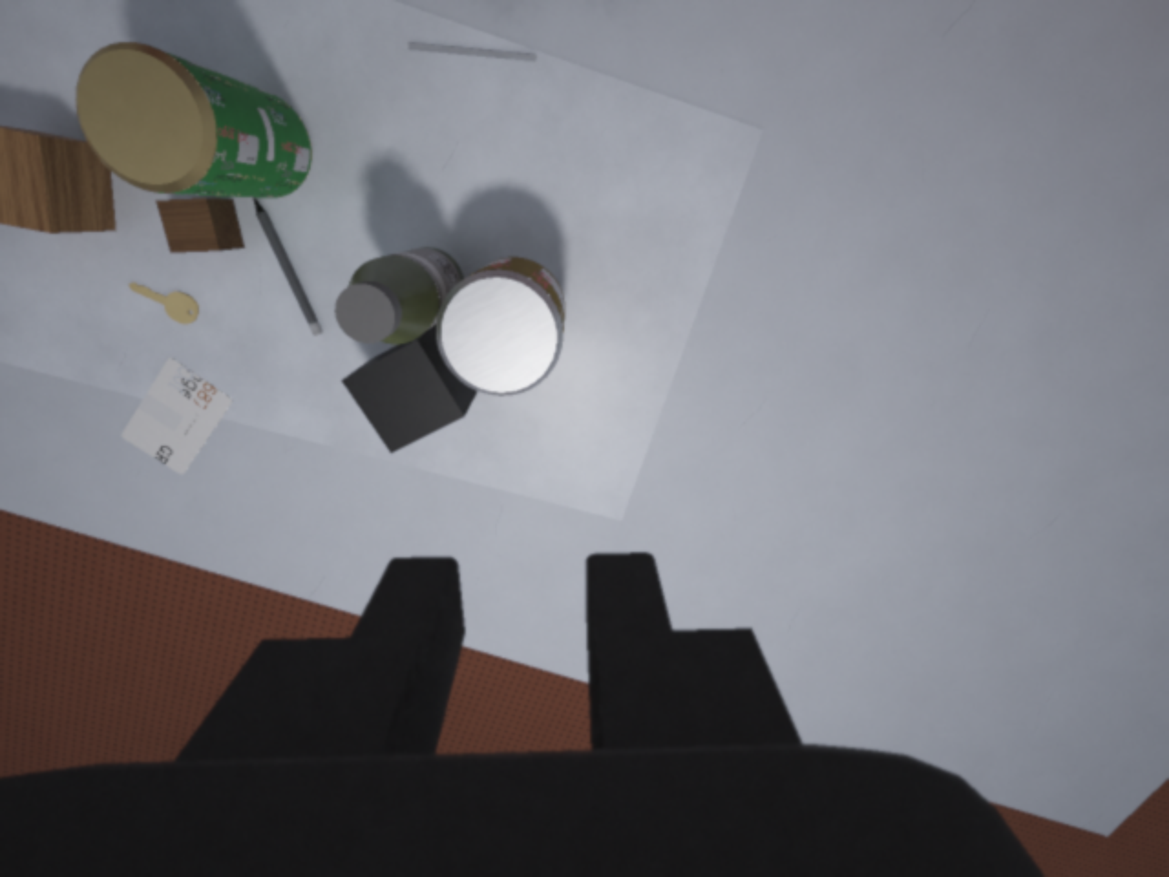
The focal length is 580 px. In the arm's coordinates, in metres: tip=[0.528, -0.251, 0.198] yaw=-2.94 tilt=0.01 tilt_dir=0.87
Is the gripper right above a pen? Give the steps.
Pen: pixel (287, 269)
Going straight down, the gripper lands at: (557, 340)
Error right in the picture ≈ -0.196 m
Error up in the picture ≈ 0.032 m
Picture right, in the arm's axes = (cos(yaw), sin(yaw)) = (cos(-2.94), sin(-2.94)) = (-0.980, -0.200)
Picture up, in the arm's axes = (-sin(yaw), cos(yaw)) = (0.200, -0.980)
Move = error right × picture right + error up × picture up = -0.196 × (-0.980, -0.200) + 0.032 × (0.200, -0.980) = (0.198, 0.008) m
Target = tip + move = (0.528, -0.251) + (0.198, 0.008) = (0.726, -0.243) m
Distance to move = √(0.198² + 0.008²) = 0.198 m
Lined up (within 0.02 m)? 0.198 ≥ 0.02, so no
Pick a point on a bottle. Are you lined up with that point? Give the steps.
Bottle: pixel (397, 295)
Going straight down, the gripper lands at: (557, 340)
Error right in the picture ≈ -0.084 m
Error up in the picture ≈ 0.028 m
Picture right, in the arm's axes = (cos(yaw), sin(yaw)) = (cos(-2.94), sin(-2.94)) = (-0.980, -0.200)
Picture up, in the arm's axes = (-sin(yaw), cos(yaw)) = (0.200, -0.980)
Move = error right × picture right + error up × picture up = -0.084 × (-0.980, -0.200) + 0.028 × (0.200, -0.980) = (0.088, -0.011) m
Target = tip + move = (0.528, -0.251) + (0.088, -0.011) = (0.616, -0.262) m
Distance to move = √(0.088² + (-0.011)²) = 0.089 m
Lined up (within 0.02 m)? 0.089 ≥ 0.02, so no
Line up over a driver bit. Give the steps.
Driver bit: pixel (472, 52)
Going straight down, the gripper lands at: (557, 340)
Error right in the picture ≈ -0.053 m
Error up in the picture ≈ 0.166 m
Picture right, in the arm's axes = (cos(yaw), sin(yaw)) = (cos(-2.94), sin(-2.94)) = (-0.980, -0.200)
Picture up, in the arm's axes = (-sin(yaw), cos(yaw)) = (0.200, -0.980)
Move = error right × picture right + error up × picture up = -0.053 × (-0.980, -0.200) + 0.166 × (0.200, -0.980) = (0.085, -0.152) m
Target = tip + move = (0.528, -0.251) + (0.085, -0.152) = (0.613, -0.403) m
Distance to move = √(0.085² + (-0.152)²) = 0.174 m
Lined up before moving (within 0.02 m)? 0.174 ≥ 0.02, so no
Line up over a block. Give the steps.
Block: pixel (200, 225)
Going straight down, the gripper lands at: (557, 340)
Error right in the picture ≈ -0.235 m
Error up in the picture ≈ 0.062 m
Picture right, in the arm's axes = (cos(yaw), sin(yaw)) = (cos(-2.94), sin(-2.94)) = (-0.980, -0.200)
Picture up, in the arm's axes = (-sin(yaw), cos(yaw)) = (0.200, -0.980)
Move = error right × picture right + error up × picture up = -0.235 × (-0.980, -0.200) + 0.062 × (0.200, -0.980) = (0.243, -0.014) m
Target = tip + move = (0.528, -0.251) + (0.243, -0.014) = (0.771, -0.265) m
Distance to move = √(0.243² + (-0.014)²) = 0.243 m
Lined up before moving (within 0.02 m)? 0.243 ≥ 0.02, so no
